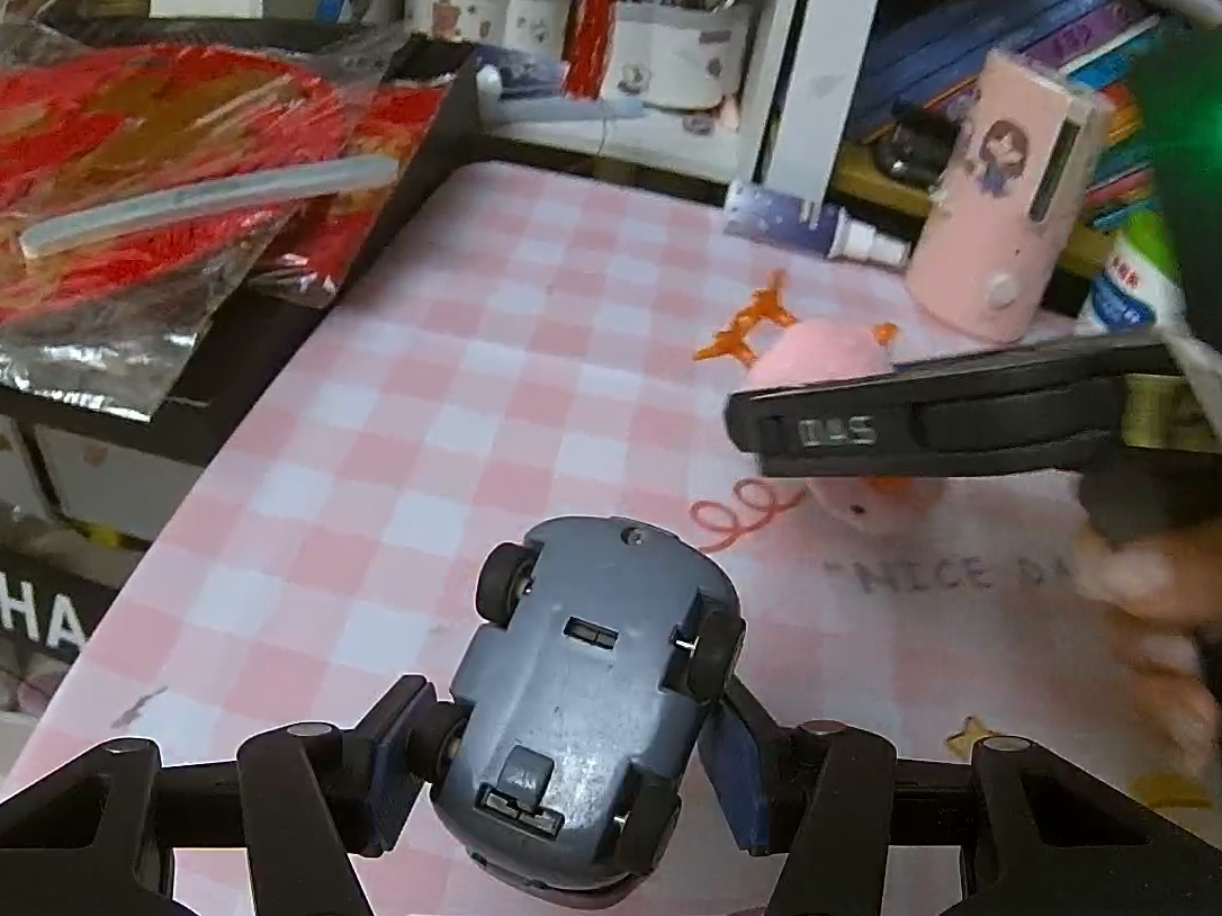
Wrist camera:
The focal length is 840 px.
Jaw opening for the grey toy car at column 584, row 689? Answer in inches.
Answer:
1.5 in
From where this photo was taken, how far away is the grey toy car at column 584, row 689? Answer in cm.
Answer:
12.0 cm
